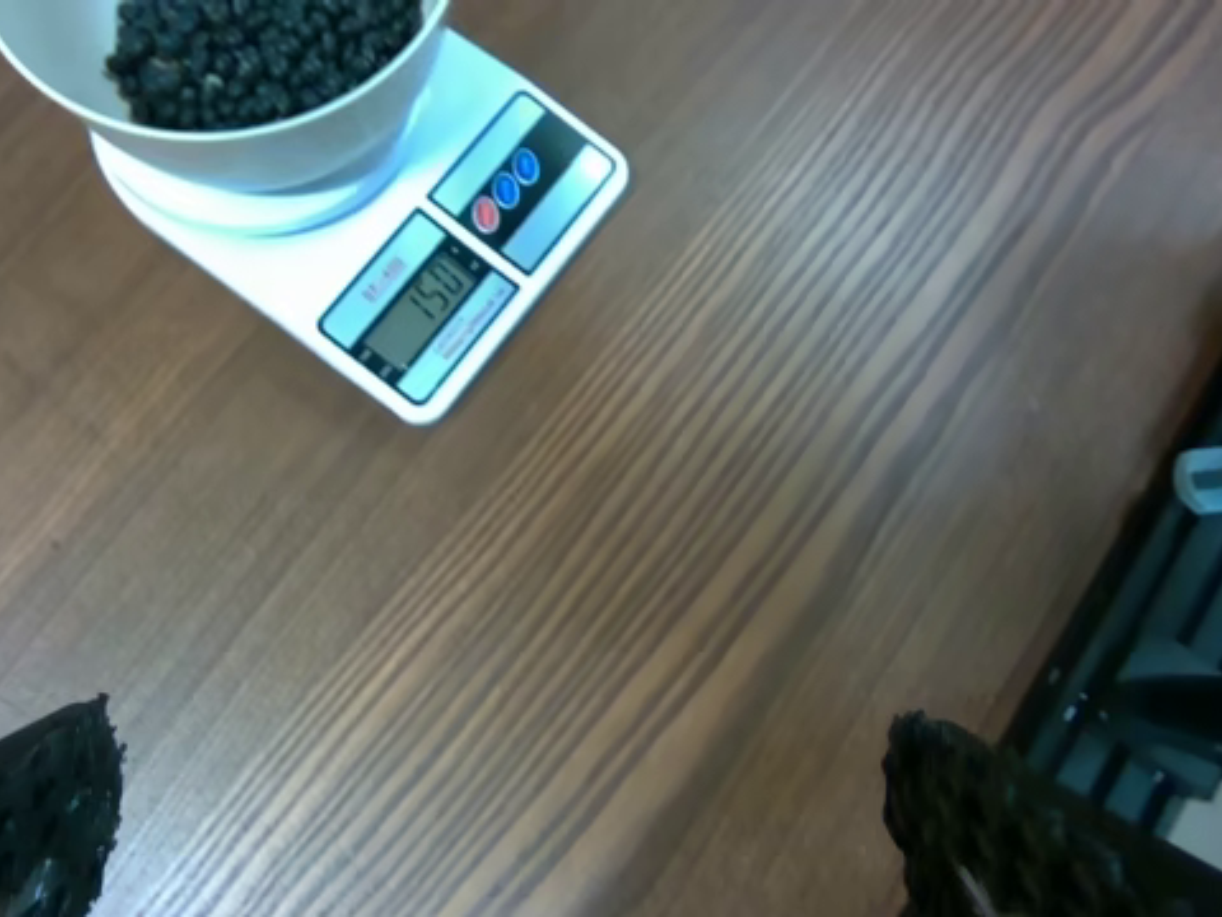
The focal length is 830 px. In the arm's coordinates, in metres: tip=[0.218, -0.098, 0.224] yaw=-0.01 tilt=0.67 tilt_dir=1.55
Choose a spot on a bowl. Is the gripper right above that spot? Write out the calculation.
Bowl: at (370, 115)
Where the gripper would land: (513, 675)
Error right in the picture ≈ -0.050 m
Error up in the picture ≈ 0.187 m
Picture right, in the arm's axes = (cos(yaw), sin(yaw)) = (cos(-0.01), sin(-0.01)) = (1.000, -0.010)
Picture up, in the arm's axes = (-sin(yaw), cos(yaw)) = (0.010, 1.000)
Move = error right × picture right + error up × picture up = -0.050 × (1.000, -0.010) + 0.187 × (0.010, 1.000) = (-0.048, 0.188) m
New position = tip + move = (0.218, -0.098) + (-0.048, 0.188) = (0.170, 0.090) m
Length of the move = √((-0.048)² + 0.188²) = 0.194 m
Lined up (within 0.02 m)? 0.194 ≥ 0.02, so no
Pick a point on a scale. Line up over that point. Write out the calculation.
Scale: at (398, 263)
Where the gripper would land: (513, 675)
Error right in the picture ≈ -0.049 m
Error up in the picture ≈ 0.164 m
Picture right, in the arm's axes = (cos(yaw), sin(yaw)) = (cos(-0.01), sin(-0.01)) = (1.000, -0.010)
Picture up, in the arm's axes = (-sin(yaw), cos(yaw)) = (0.010, 1.000)
Move = error right × picture right + error up × picture up = -0.049 × (1.000, -0.010) + 0.164 × (0.010, 1.000) = (-0.047, 0.164) m
New position = tip + move = (0.218, -0.098) + (-0.047, 0.164) = (0.171, 0.066) m
Length of the move = √((-0.047)² + 0.164²) = 0.171 m
Lined up already (within 0.02 m)? 0.171 ≥ 0.02, so no
